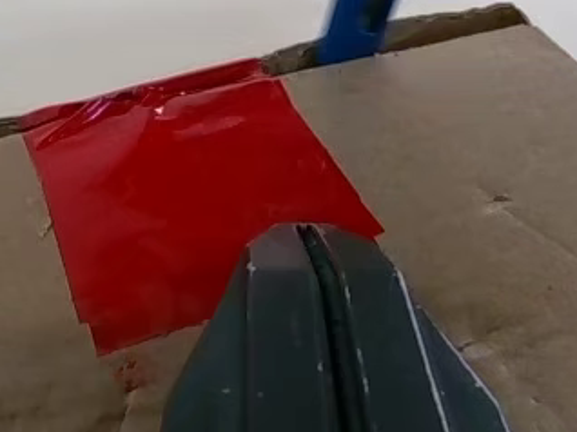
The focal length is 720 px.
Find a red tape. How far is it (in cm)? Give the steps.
Pixel: (167, 175)
Edges: (56, 237), (323, 148)
Apparent size = sqrt((323 - 56)^2 + (237 - 148)^2) = 281 px
Physical size ≈ 4.6 cm
Depth = focal length * physical size / apparent size = 720 * 4.6 / 281 = 11.8 cm
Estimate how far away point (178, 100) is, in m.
0.130
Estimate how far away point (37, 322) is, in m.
0.099
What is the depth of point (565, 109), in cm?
13.3
